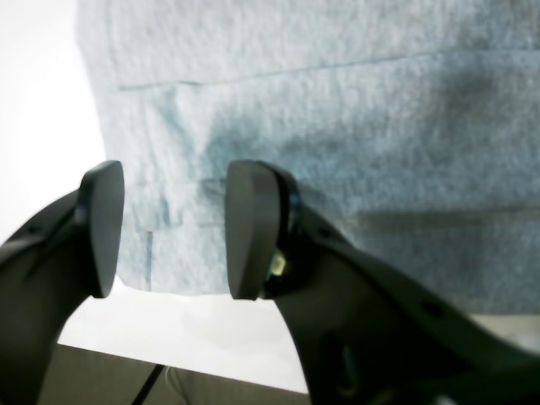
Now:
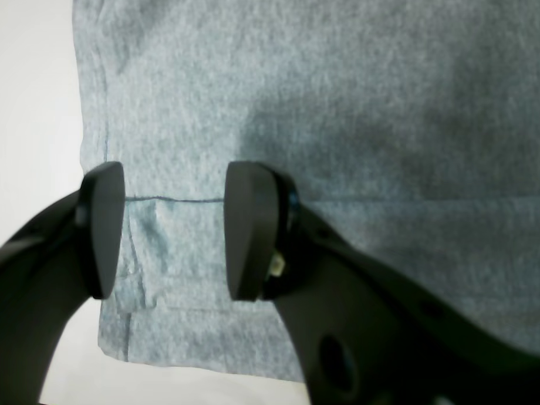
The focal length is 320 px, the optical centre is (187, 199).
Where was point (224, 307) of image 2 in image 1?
hidden
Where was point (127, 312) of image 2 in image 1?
[147, 231]
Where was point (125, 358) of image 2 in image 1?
[148, 287]
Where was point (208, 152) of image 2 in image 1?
[247, 15]
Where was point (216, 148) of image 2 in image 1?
[258, 7]
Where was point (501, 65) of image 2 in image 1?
out of view
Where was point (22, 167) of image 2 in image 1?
[11, 67]
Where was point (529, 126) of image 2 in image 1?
out of view
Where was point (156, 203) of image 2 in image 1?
[179, 92]
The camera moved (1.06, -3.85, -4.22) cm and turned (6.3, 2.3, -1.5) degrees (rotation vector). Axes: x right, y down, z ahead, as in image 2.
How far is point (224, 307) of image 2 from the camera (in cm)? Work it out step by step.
Same point in image 1: hidden, so can't triangulate
Depth ≈ 19.4 cm
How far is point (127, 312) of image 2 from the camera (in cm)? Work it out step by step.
Same point in image 1: (147, 231)
Lens distortion: small
With the camera's turn undone = (147, 231) rotated by (-6.3, -2.3, 1.5) degrees = (132, 266)
Disparity in y = 266 − 312 = -46 px
Pixels from centre = 266 − 199 = 67 px
Depth = (focal length × move down − pixels from centre × move ahead) ÷ disparity = (320 × (-3.85) − 67 × (-4.22)) ÷ (-46) = (-1232 − (-282.74)) ÷ (-46) = -949.26 ÷ (-46) = 20.6 cm
